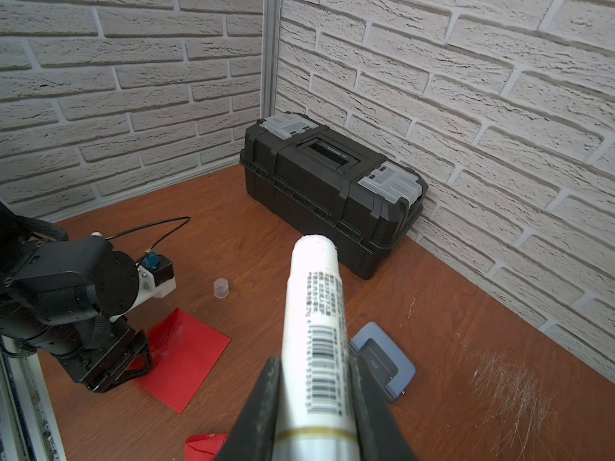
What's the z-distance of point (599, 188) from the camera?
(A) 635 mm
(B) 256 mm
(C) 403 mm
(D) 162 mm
C
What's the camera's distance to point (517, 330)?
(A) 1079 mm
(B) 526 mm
B
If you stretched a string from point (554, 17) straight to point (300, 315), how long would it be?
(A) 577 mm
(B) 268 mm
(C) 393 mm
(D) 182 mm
A
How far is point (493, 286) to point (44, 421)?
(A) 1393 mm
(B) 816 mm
B
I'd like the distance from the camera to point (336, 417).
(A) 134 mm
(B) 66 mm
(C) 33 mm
B
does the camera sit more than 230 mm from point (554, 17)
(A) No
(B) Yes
B
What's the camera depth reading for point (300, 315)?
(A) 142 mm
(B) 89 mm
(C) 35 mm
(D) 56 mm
B
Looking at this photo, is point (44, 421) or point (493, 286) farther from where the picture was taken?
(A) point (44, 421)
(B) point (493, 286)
B
